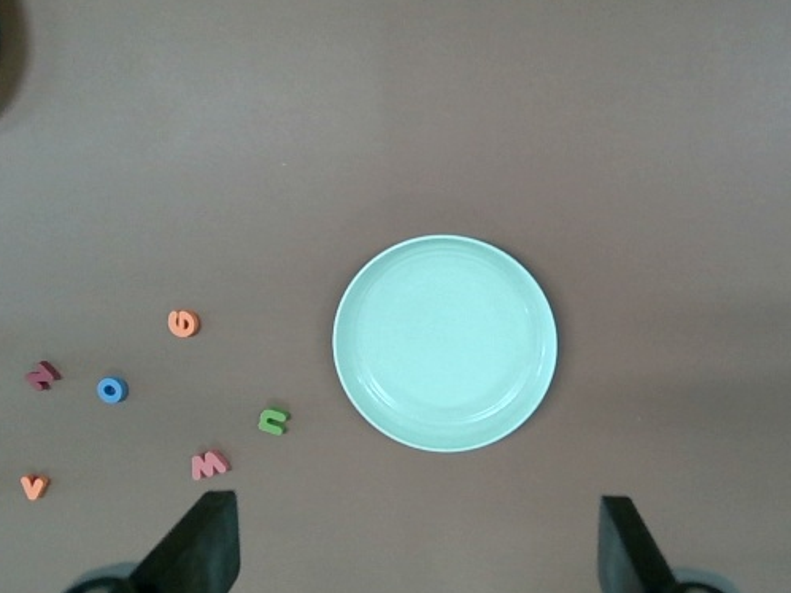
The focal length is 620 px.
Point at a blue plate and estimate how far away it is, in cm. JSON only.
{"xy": [445, 326], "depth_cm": 56.2}
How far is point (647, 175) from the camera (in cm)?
53.3
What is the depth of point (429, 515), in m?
0.602
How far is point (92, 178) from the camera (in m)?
0.562
